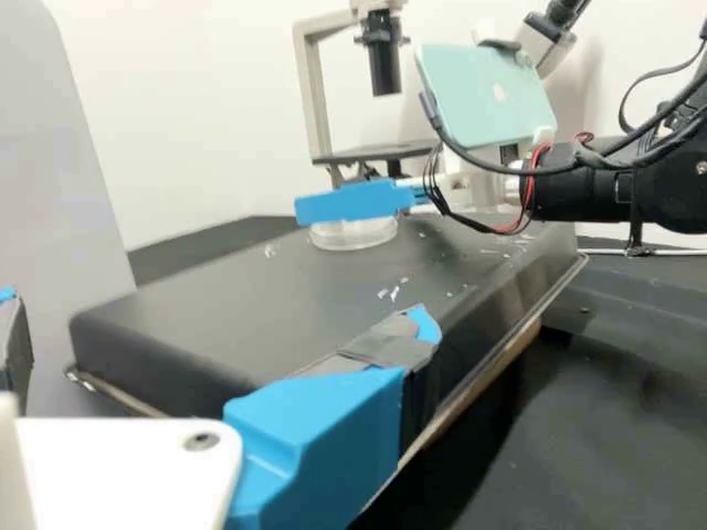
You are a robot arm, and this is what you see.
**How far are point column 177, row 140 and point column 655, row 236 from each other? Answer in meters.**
My estimate is 0.960 m.

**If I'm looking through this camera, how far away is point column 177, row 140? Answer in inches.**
Its depth is about 44.6 in.

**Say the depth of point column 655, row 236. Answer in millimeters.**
It's about 660 mm away.

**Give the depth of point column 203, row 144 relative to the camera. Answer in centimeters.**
The depth is 116.2 cm.

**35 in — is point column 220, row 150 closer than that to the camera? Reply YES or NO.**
NO

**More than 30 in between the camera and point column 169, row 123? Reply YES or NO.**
YES

